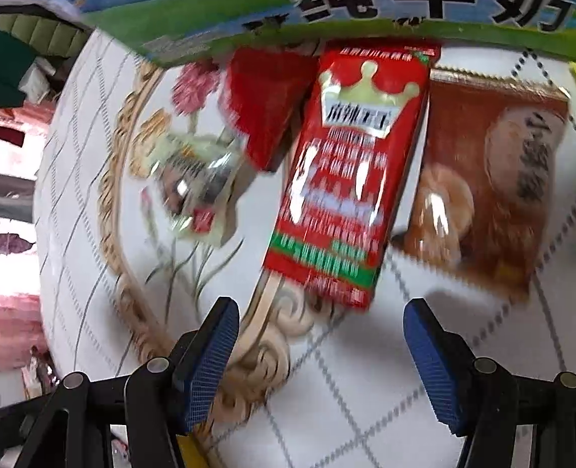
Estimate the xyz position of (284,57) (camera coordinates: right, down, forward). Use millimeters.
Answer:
(-3, -84, 133)

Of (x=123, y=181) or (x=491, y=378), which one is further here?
(x=123, y=181)

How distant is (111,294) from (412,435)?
21.0 cm

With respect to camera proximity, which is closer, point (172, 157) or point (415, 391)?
point (415, 391)

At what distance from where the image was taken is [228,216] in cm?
15.3

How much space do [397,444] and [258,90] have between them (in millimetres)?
175

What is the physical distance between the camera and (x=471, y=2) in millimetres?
80

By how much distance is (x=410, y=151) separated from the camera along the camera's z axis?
0.118 metres

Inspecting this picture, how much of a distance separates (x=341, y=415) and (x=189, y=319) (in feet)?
0.311

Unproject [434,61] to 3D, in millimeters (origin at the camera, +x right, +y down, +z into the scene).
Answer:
(62, -75, 110)

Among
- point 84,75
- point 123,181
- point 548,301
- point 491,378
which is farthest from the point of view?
point 84,75

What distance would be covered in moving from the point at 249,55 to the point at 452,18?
0.302ft

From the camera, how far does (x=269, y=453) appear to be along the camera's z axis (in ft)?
0.478

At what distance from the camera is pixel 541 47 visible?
0.281ft

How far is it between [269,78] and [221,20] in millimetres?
40

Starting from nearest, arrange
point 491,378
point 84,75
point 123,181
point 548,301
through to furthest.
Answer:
point 491,378 < point 548,301 < point 123,181 < point 84,75

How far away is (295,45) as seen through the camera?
5.56 inches

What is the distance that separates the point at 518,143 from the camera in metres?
0.092

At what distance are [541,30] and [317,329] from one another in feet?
0.546

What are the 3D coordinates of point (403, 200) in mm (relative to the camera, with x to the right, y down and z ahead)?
(46, -13, 118)

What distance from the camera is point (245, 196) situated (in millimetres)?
150

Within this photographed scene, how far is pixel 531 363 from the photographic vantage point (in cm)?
8.8
